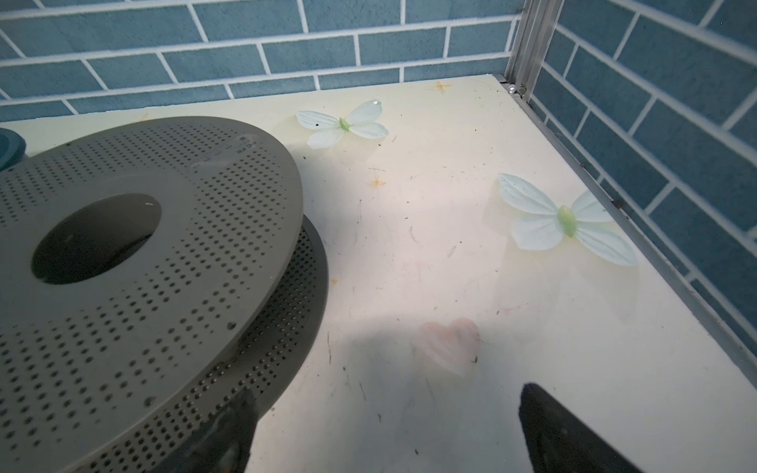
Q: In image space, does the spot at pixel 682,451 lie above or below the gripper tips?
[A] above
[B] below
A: B
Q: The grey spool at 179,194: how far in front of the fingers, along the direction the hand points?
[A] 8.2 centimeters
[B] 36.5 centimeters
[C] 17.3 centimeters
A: A
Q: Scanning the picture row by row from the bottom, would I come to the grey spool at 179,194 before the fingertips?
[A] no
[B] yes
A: A
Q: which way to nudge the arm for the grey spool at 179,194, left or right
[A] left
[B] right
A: A
